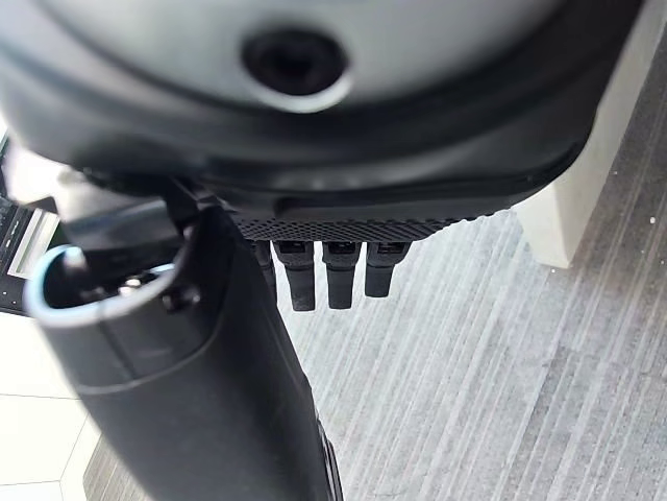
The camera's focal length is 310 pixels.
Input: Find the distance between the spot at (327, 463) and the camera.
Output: 3.7 inches
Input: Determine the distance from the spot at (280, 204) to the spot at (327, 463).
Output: 3.1 inches
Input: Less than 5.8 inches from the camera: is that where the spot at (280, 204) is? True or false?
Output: True
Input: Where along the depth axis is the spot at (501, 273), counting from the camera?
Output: 25.6 inches
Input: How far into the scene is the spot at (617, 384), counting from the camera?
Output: 19.5 inches
